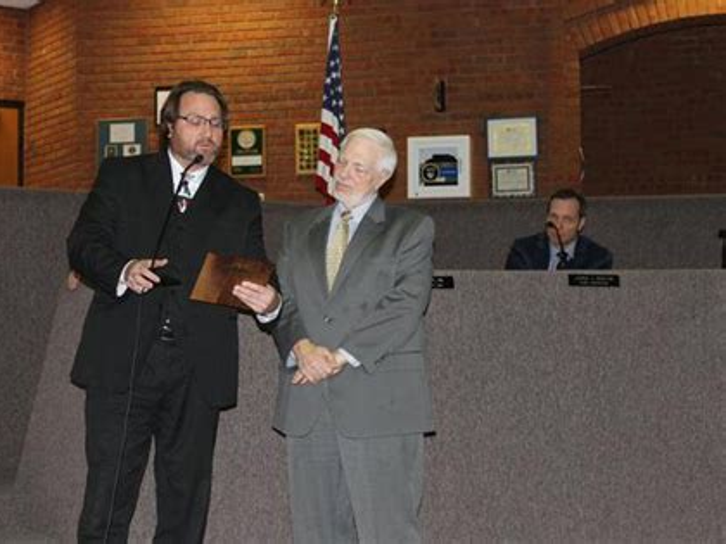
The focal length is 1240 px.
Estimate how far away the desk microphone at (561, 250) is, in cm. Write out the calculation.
Opposite edges: (552, 221), (563, 268)
Physical size parallel to the image plane ≈ 24.1 cm
Size in the image = sqrt((563 - 552)^2 + (268 - 221)^2) = 48 px
Depth = focal length * physical size / size in the image = 1240 * 24.1 / 48 = 622.6 cm
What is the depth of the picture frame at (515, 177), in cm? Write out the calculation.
Opposite edges: (491, 179), (535, 179)
Physical size parallel to the image plane ≈ 34.1 cm
Size in the image = 535 - 491 = 44 px
Depth = focal length * physical size / size in the image = 1240 * 34.1 / 44 = 961.0 cm
